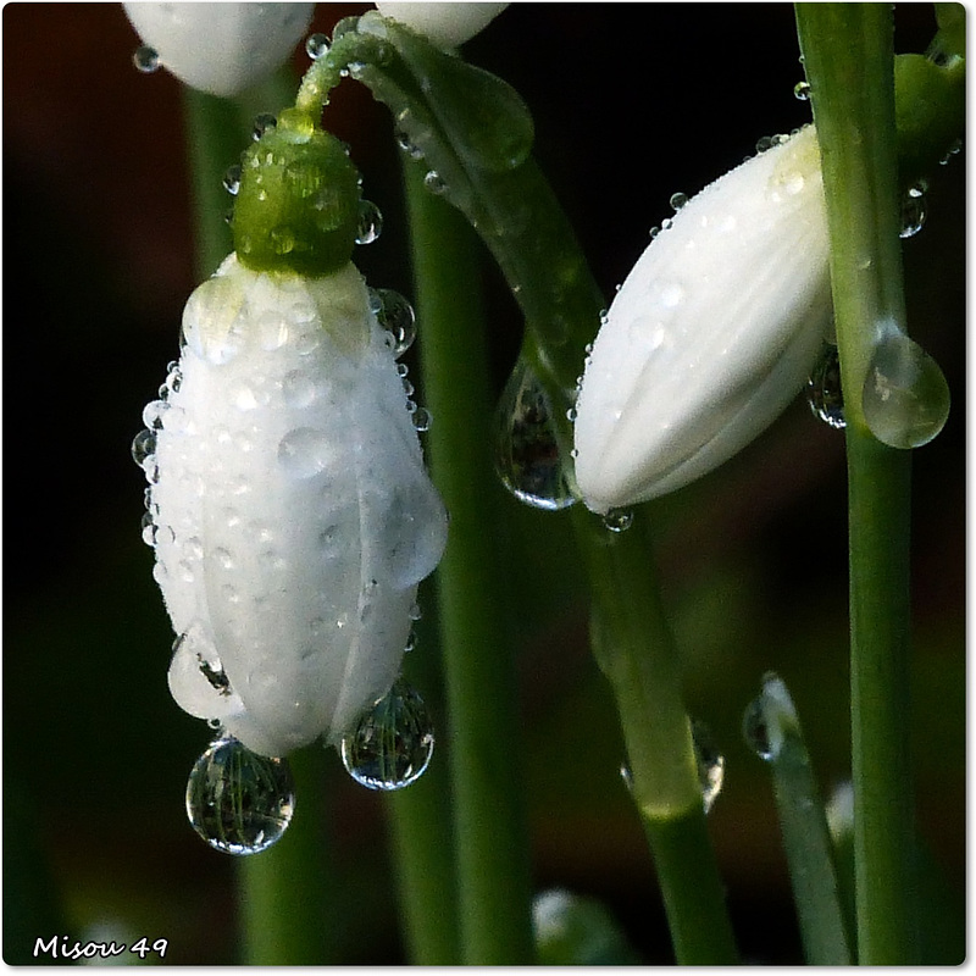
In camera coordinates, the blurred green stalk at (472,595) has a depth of 9.3 centimeters.
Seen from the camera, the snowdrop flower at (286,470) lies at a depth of 7.4 centimeters.
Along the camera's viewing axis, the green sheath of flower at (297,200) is 7.4 centimeters out.
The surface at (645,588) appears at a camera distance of 8.1 centimeters.
